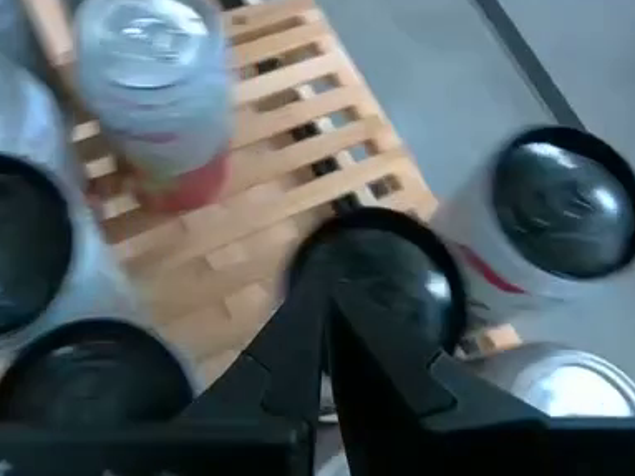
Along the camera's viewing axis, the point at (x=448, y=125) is 157.4 centimetres out.
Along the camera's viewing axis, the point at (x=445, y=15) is 171.3 centimetres out.
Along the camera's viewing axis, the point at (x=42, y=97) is 19.5 centimetres out.
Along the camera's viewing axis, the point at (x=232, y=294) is 30.3 centimetres out.
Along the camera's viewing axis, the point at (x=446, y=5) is 172.7 centimetres out.
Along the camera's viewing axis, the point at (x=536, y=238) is 17.0 centimetres out.
